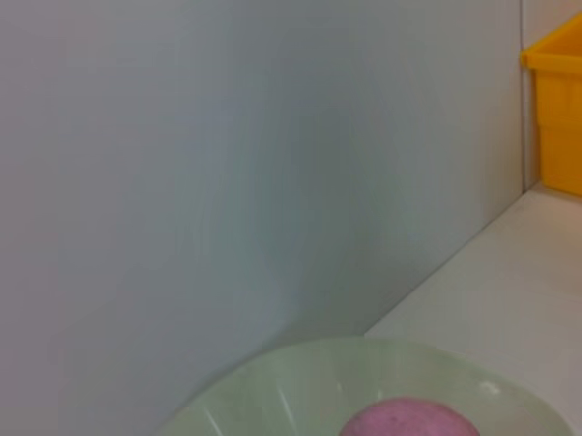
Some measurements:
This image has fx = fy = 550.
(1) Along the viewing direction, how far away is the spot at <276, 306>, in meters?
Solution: About 0.305 m
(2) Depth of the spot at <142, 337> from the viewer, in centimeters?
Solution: About 25.2 cm
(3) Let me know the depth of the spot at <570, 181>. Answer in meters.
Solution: About 0.432 m
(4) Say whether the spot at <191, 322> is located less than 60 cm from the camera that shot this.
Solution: Yep
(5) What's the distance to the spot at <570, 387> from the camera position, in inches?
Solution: About 12.1 in
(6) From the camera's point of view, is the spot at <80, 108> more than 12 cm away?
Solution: Yep
